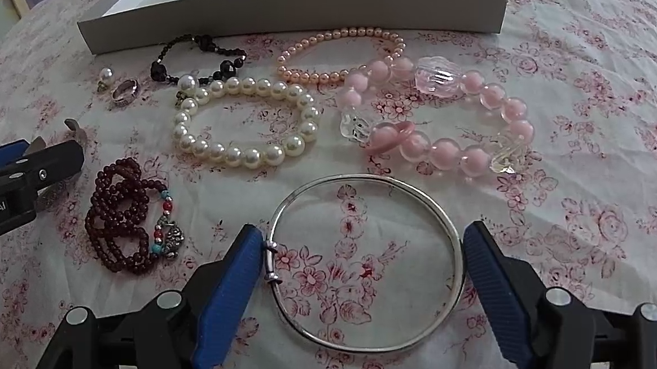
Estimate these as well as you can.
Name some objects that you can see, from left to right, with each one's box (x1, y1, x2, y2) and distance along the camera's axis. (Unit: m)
- dark red bead bracelet: [85, 158, 184, 274]; 0.129 m
- pearl earring: [97, 67, 115, 93]; 0.192 m
- silver ring: [111, 78, 139, 107]; 0.188 m
- black bead bracelet: [150, 34, 247, 86]; 0.188 m
- white pearl bracelet: [172, 74, 321, 170]; 0.147 m
- peach pearl bracelet: [277, 27, 406, 86]; 0.182 m
- pink bead bracelet: [335, 57, 535, 177]; 0.181 m

